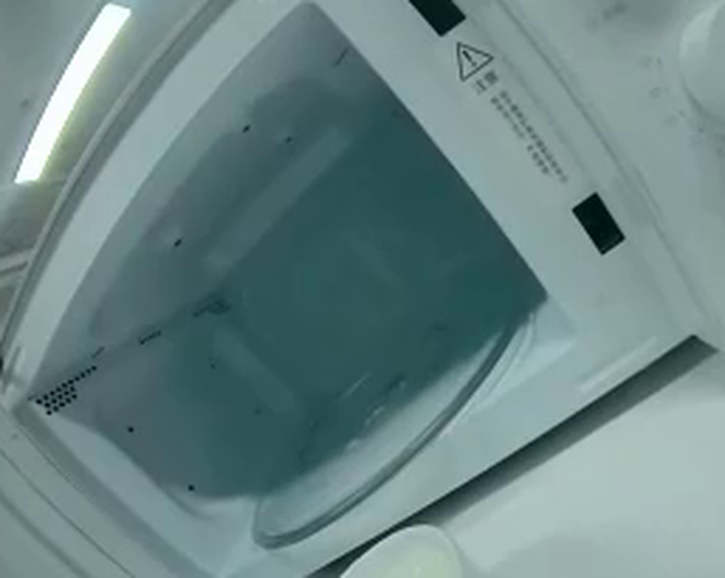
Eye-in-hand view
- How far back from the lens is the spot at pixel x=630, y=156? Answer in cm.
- It's about 11.5cm away.
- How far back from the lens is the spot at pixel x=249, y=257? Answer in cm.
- It's about 46.5cm away.
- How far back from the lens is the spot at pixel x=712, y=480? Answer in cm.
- It's about 10.4cm away.
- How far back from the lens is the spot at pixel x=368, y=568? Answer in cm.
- It's about 13.6cm away.
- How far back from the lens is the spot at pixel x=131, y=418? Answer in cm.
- It's about 31.6cm away.
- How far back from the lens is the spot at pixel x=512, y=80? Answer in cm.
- It's about 14.7cm away.
